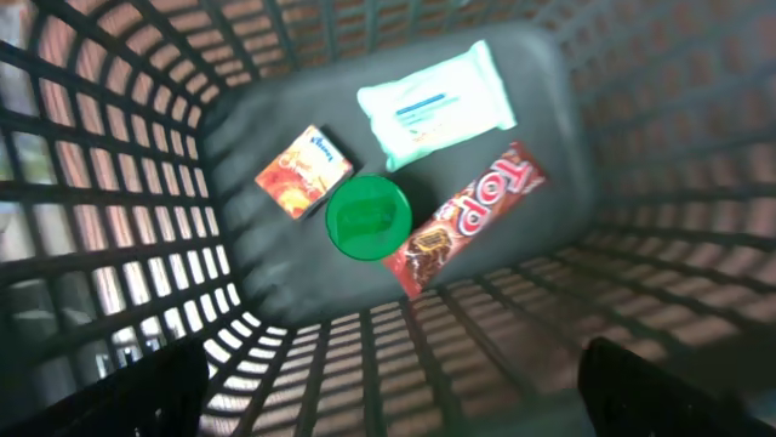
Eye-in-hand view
Question: How do I reposition the tool tip sideways and up or down so it's aimed at the grey plastic lattice basket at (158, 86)?
Answer: Left by 17.3 cm, up by 3.3 cm

Question: Is the red snack packet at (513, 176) right of the gripper or left of it?
Answer: Right

Question: What depth does the camera see the red snack packet at?
Answer: 37.4 cm

